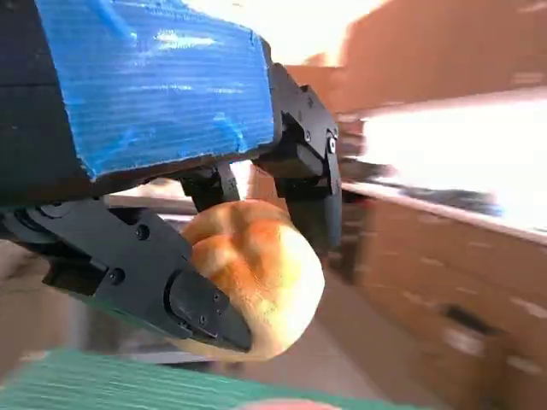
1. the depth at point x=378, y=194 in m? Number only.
2.58
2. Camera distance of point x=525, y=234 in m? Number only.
1.53
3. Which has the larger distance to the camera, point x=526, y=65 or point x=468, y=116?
point x=468, y=116
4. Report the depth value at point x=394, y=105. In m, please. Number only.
2.27
